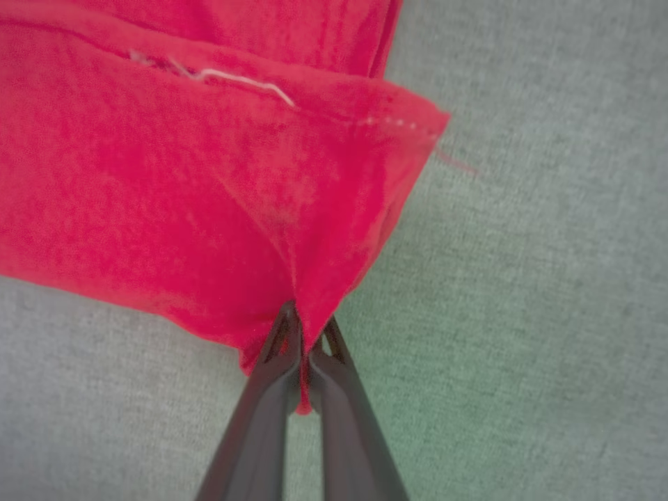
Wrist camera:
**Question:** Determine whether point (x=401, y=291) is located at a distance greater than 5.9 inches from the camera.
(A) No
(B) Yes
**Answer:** A

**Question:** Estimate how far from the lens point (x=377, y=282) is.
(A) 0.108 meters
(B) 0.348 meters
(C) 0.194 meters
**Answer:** A

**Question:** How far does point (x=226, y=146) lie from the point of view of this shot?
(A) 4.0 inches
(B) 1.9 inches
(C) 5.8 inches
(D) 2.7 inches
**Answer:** A

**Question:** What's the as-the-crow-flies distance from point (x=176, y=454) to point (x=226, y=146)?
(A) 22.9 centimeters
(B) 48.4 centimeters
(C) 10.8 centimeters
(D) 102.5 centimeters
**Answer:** C

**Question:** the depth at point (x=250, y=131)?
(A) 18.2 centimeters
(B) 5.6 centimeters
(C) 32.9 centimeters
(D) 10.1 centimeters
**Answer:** D

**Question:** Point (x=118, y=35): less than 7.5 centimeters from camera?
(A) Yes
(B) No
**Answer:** B

